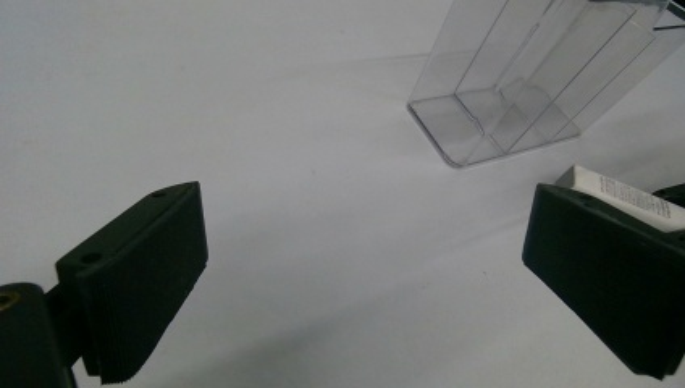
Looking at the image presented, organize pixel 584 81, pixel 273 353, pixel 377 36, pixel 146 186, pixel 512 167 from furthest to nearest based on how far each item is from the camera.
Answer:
pixel 377 36 → pixel 512 167 → pixel 584 81 → pixel 146 186 → pixel 273 353

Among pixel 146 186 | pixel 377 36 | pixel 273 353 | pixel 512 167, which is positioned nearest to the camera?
pixel 273 353

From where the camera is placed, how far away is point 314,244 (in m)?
0.163

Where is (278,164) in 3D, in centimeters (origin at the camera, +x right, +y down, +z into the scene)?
(-3.4, -1.6, 18.5)

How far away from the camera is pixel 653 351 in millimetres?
65

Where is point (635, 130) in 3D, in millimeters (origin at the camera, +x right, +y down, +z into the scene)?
(234, -51, 278)

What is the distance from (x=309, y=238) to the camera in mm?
164

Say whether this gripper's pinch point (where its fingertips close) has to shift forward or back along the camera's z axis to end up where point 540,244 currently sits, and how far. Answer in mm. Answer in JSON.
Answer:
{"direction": "back", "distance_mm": 21}

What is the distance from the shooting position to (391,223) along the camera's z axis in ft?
0.586

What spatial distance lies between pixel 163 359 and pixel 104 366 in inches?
2.98

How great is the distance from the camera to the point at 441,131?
0.724 feet

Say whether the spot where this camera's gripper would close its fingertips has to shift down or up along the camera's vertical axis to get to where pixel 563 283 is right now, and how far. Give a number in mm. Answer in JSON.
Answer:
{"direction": "down", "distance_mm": 20}

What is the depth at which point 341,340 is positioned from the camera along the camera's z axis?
0.142m

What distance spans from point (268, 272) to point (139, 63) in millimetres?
152

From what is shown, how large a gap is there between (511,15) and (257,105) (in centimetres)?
13.8

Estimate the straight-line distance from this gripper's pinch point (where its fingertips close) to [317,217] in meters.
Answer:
0.065

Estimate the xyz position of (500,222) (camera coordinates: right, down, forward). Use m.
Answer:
(0.087, 0.015, 0.194)

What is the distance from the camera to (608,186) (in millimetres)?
199

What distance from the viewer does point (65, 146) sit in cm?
16.6

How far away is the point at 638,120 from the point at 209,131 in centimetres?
33.3

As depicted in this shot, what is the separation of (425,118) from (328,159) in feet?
0.244

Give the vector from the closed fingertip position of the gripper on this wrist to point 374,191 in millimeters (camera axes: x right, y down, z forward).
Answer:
(7, -3, 76)

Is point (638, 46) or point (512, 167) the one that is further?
point (512, 167)

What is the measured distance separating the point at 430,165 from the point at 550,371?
0.116 meters

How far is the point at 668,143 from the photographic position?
0.911 ft

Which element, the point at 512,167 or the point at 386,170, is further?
the point at 512,167

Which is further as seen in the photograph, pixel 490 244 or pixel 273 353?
pixel 490 244
